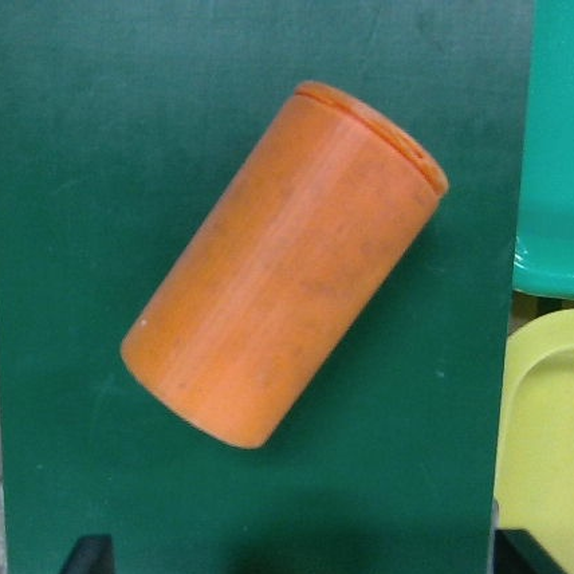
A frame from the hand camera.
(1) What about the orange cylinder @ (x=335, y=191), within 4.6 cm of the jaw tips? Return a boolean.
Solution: false
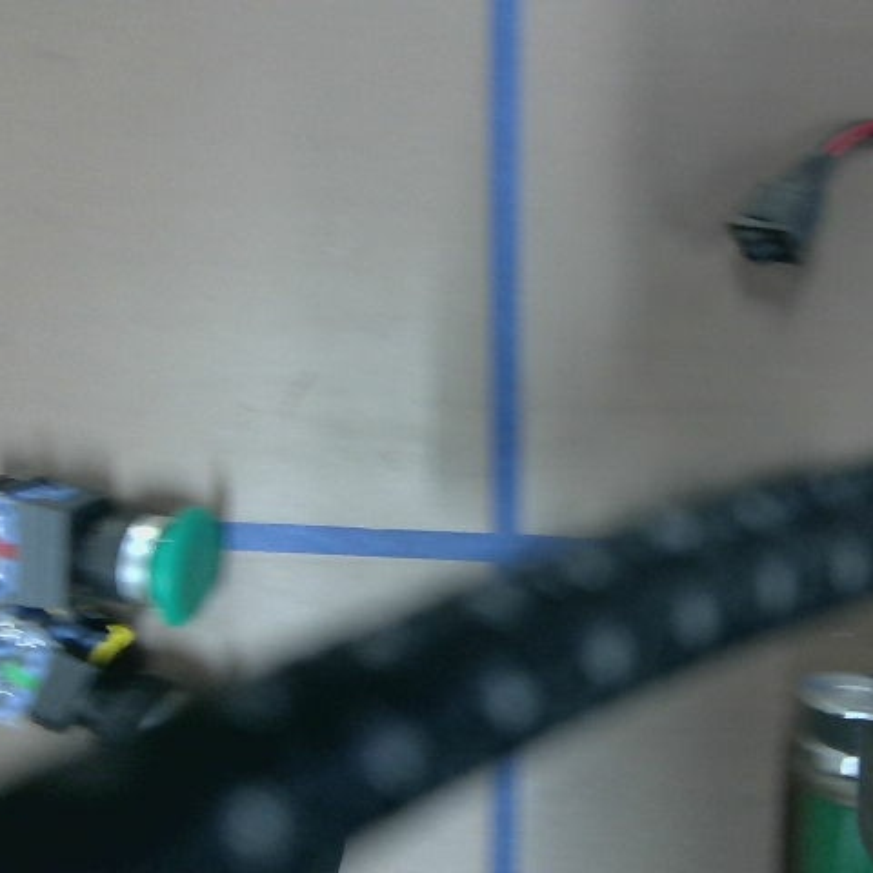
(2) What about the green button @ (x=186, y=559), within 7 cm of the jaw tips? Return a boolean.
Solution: false
